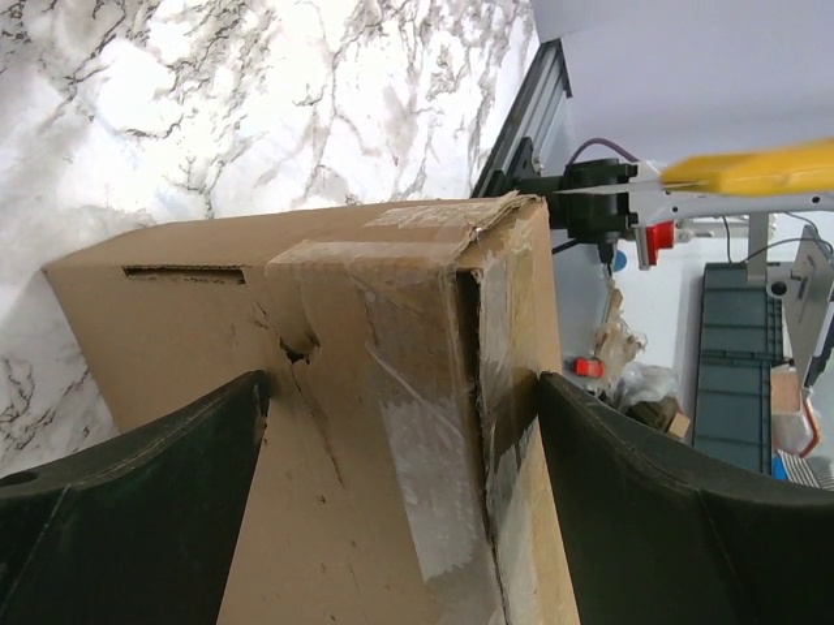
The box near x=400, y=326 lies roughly 0.04 m from the fingertips.
